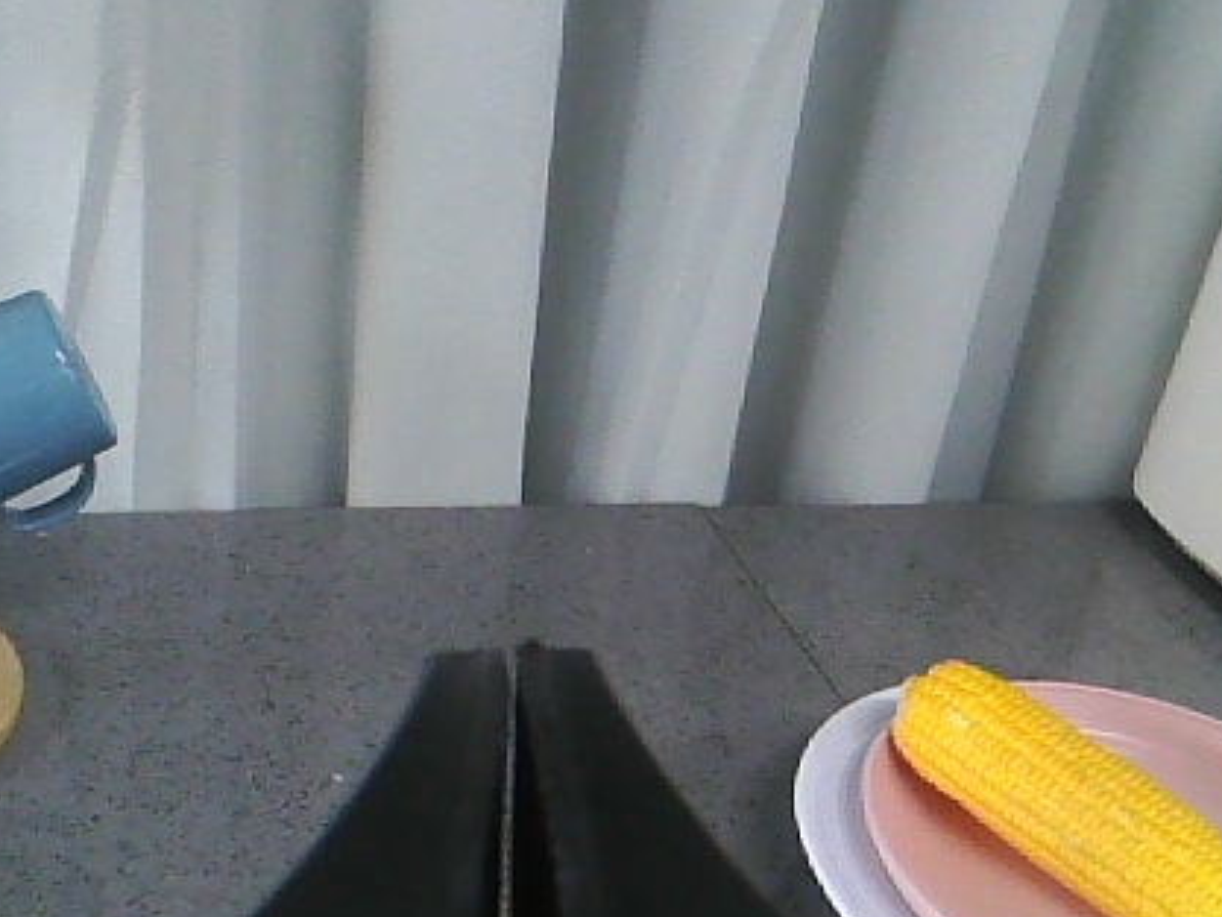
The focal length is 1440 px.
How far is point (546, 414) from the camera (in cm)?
78.2
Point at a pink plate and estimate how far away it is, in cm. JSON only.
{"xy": [1000, 915], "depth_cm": 51.0}
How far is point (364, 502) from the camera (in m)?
0.761
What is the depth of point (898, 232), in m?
0.781
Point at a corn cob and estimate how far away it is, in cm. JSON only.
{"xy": [1047, 789], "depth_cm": 51.7}
